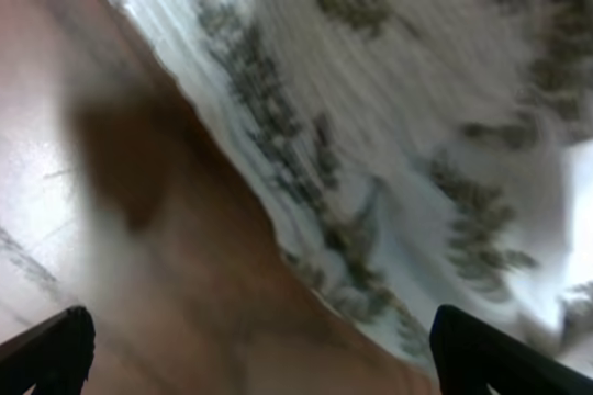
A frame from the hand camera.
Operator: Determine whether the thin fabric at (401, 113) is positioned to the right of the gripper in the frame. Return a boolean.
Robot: true
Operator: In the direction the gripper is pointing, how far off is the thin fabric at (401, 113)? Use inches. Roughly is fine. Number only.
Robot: 1
